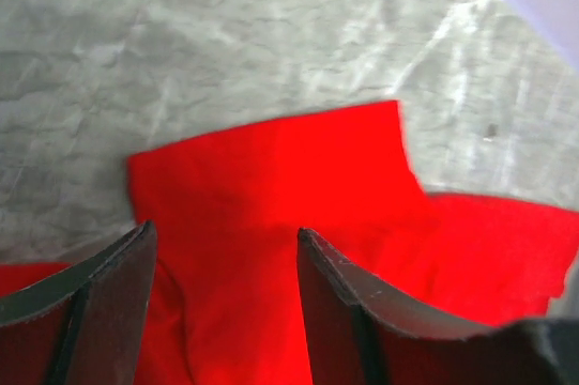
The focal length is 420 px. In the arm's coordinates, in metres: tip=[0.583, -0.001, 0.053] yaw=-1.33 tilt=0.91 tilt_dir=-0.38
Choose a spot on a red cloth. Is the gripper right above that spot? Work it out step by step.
Red cloth: at (228, 196)
Spot straight below the gripper: (183, 216)
Gap right in the picture ≈ 0.022 m
Gap up in the picture ≈ 0.006 m
Picture right, in the arm's axes = (cos(yaw), sin(yaw)) = (cos(-1.33), sin(-1.33)) = (0.238, -0.971)
Picture up, in the arm's axes = (-sin(yaw), cos(yaw)) = (0.971, 0.238)
Move = gap right × picture right + gap up × picture up = 0.022 × (0.238, -0.971) + 0.006 × (0.971, 0.238) = (0.011, -0.020) m
New position = tip + move = (0.583, -0.001) + (0.011, -0.020) = (0.594, -0.021) m
Distance to move = √(0.011² + (-0.020)²) = 0.023 m
Lined up (within 0.02 m)? 0.023 ≥ 0.02, so no
